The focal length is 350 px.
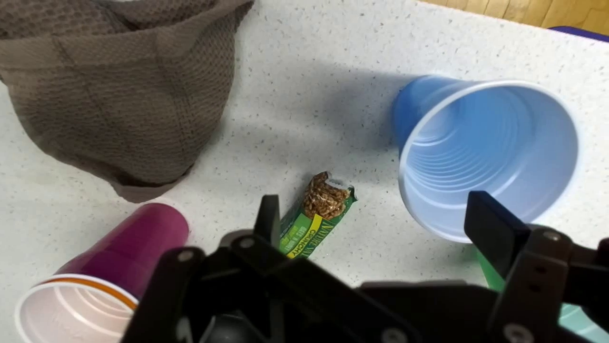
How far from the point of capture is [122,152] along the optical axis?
0.271 meters

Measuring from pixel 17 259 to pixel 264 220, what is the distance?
405 mm

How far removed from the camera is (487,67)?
0.276 metres

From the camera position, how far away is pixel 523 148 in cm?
21.3

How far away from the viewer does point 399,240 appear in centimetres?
35.2

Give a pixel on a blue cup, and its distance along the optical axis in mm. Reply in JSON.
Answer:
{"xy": [490, 147], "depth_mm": 237}

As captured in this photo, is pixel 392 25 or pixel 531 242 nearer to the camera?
pixel 531 242

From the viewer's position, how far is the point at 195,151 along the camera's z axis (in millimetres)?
286

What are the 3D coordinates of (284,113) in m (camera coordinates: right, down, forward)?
(-0.019, -0.050, 0.301)

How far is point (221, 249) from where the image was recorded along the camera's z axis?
122 millimetres

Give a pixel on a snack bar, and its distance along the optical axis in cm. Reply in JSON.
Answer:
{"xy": [314, 226], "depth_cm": 31.9}

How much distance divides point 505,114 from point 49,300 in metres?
0.348

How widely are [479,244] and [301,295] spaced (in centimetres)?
9.8

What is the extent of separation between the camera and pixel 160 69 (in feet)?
0.761

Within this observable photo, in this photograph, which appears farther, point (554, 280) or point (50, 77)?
point (50, 77)

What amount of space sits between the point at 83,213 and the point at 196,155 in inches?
6.34

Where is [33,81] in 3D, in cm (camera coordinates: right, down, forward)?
(-18.2, -6.0, 23.2)

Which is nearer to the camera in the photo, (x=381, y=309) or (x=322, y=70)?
(x=381, y=309)

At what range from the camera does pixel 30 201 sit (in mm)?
353
